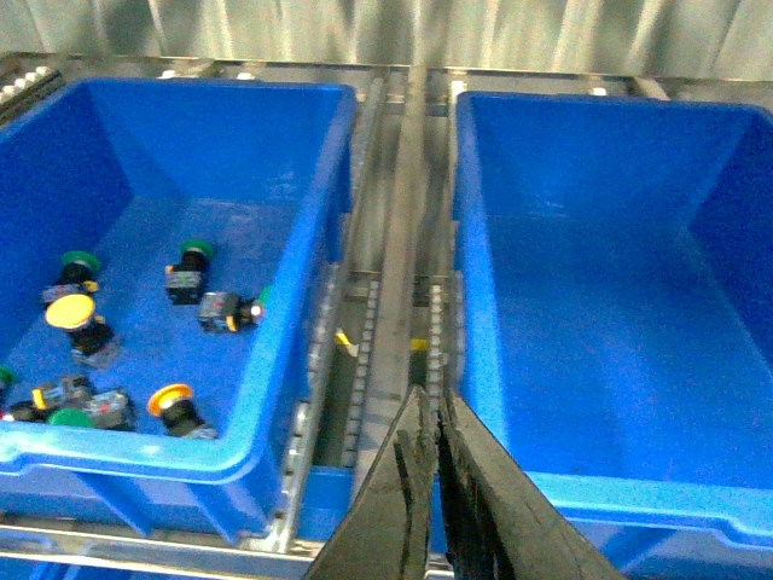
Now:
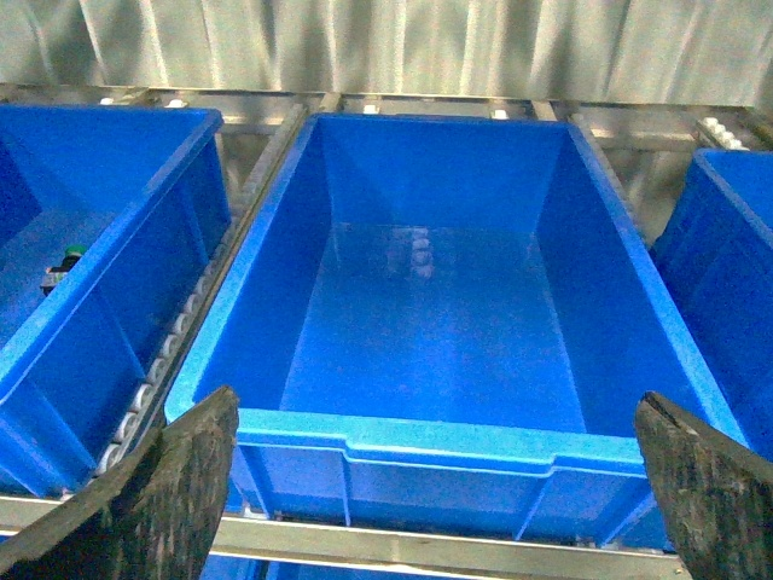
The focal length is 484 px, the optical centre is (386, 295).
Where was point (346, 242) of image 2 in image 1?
hidden
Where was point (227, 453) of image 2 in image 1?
on the gripper
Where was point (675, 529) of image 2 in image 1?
on the gripper
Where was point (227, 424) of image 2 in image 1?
on the gripper
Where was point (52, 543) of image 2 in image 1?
on the gripper
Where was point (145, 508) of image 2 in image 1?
on the gripper
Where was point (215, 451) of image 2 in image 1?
on the gripper
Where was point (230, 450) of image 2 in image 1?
on the gripper
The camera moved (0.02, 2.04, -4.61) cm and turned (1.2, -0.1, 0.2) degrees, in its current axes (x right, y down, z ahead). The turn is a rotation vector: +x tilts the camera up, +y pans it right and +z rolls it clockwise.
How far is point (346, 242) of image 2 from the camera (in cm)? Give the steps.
Match in image 1: hidden, so can't triangulate
Estimated depth ≈ 72.7 cm
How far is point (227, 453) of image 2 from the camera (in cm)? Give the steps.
Match in image 1: it moves with the camera, so can't triangulate
Estimated depth ≈ 9.6 cm
